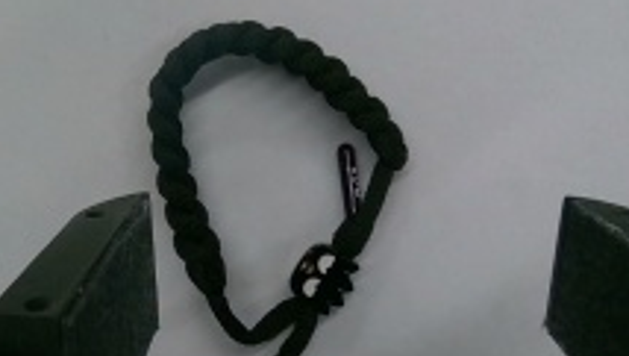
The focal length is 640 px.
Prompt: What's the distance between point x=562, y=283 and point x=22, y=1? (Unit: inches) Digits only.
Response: 5.6

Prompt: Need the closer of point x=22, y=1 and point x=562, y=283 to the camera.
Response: point x=562, y=283

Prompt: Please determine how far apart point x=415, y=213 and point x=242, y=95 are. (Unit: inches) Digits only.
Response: 2.0

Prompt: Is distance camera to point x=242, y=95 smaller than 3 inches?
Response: no

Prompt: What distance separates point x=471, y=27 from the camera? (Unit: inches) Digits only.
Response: 6.4

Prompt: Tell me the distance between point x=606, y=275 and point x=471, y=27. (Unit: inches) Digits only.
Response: 3.4

